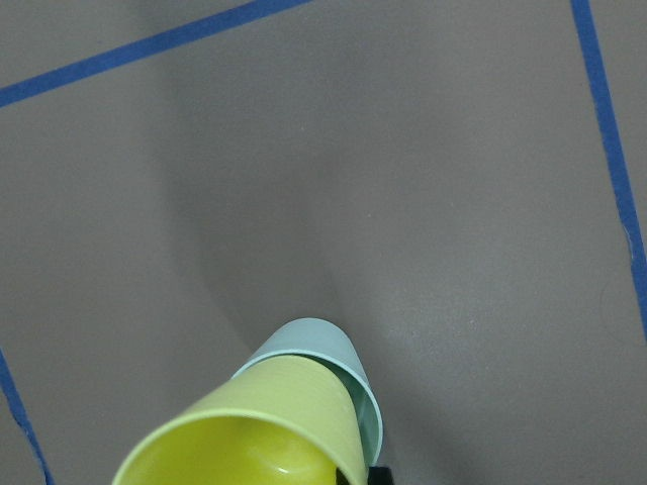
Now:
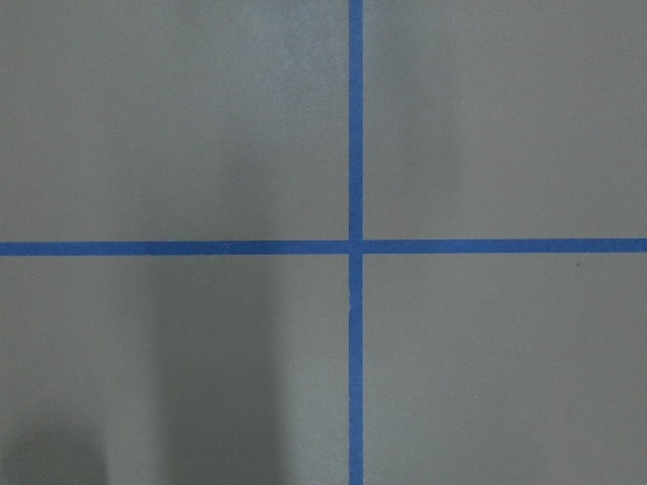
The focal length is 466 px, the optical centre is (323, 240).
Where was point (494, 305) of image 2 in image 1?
out of view
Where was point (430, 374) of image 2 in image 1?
out of view
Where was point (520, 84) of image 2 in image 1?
out of view
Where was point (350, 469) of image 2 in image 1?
[612, 188]
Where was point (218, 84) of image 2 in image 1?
out of view
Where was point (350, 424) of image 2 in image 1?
[601, 136]
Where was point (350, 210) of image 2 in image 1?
out of view
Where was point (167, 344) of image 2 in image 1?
[356, 106]
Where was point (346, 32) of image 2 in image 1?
out of view
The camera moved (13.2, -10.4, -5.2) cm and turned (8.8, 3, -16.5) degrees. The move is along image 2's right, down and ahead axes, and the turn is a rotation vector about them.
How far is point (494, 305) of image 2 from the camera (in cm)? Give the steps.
Same point in image 1: out of view, so can't triangulate
Depth by eye ~ 33.3 cm
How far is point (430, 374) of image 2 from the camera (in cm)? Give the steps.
Same point in image 1: out of view, so can't triangulate
Depth by eye ~ 33.2 cm
